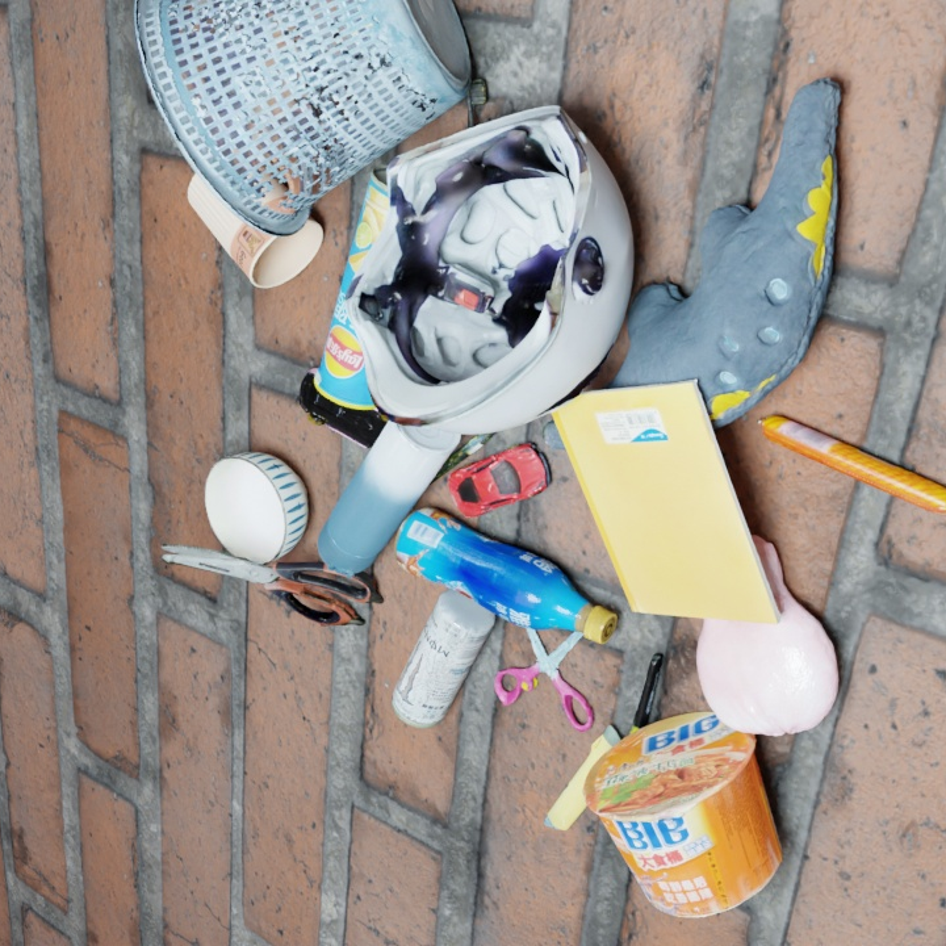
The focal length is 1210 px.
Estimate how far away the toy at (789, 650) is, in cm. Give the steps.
Edge pixels: (759, 536), (759, 735)
Real span parallel to the image plane: about 15.9 cm
Span in the image = 735 - 536 = 199 px
Distance from the camera = focal length * real span / span in the image = 1210 * 15.9 / 199 = 96.7 cm
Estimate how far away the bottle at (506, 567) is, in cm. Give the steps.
Edge pixels: (400, 525), (614, 632)
Real span parallel to the image plane: about 21.6 cm
Span in the image = sqrt((614 - 400)^2 + (632 - 525)^2) = 239 px
Distance from the camera = focal length * real span / span in the image = 1210 * 21.6 / 239 = 109.4 cm
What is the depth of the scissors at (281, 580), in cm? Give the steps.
Edge pixels: (161, 548), (380, 601)
Real span parallel to the image plane: about 22.9 cm
Span in the image = sqrt((380 - 161)^2 + (601 - 548)^2) = 225 px
Distance from the camera = focal length * real span / span in the image = 1210 * 22.9 / 225 = 123.2 cm
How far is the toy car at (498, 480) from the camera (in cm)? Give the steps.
Edge pixels: (453, 498), (547, 462)
Real span parallel to the image plane: about 9.1 cm
Span in the image = sqrt((547 - 453)^2 + (498 - 462)^2) = 101 px
Distance from the camera = focal length * real span / span in the image = 1210 * 9.1 / 101 = 109.0 cm
